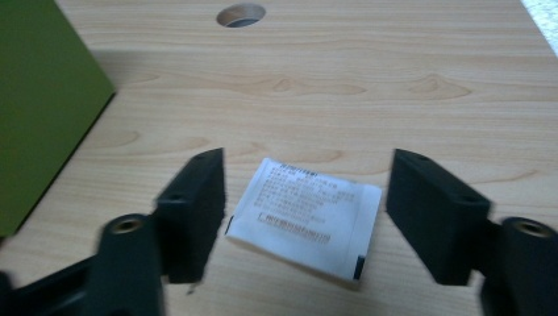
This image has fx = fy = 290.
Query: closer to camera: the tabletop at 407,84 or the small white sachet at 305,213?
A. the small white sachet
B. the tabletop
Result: A. the small white sachet
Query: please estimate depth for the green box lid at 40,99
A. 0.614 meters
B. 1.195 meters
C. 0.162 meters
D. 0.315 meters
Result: C. 0.162 meters
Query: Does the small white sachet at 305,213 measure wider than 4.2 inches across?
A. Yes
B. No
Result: B. No
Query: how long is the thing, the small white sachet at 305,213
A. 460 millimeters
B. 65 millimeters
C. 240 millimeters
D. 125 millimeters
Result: B. 65 millimeters
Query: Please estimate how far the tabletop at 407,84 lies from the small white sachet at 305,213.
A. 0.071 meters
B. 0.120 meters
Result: B. 0.120 meters
